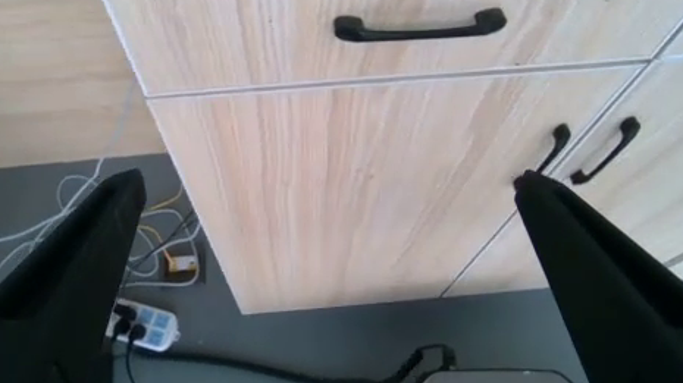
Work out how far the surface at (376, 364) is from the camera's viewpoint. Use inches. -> 40.5 inches
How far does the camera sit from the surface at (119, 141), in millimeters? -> 1130 millimeters
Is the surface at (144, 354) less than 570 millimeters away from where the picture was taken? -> Nope
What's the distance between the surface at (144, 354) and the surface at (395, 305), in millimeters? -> 546 millimeters
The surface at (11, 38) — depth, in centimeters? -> 85.1 centimeters
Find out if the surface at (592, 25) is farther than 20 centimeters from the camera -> Yep
